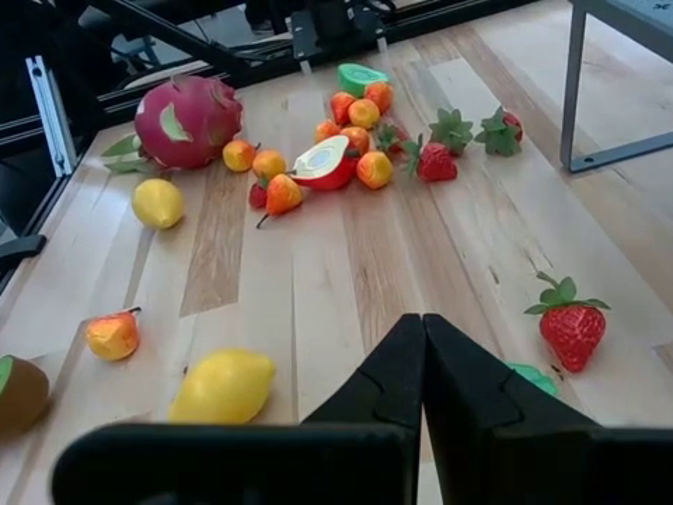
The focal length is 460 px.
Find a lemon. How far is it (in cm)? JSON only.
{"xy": [225, 390], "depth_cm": 24.5}
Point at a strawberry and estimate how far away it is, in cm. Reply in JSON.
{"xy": [572, 321], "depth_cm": 23.3}
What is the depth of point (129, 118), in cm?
63.2
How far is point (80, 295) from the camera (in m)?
0.383
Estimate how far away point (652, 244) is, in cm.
29.0
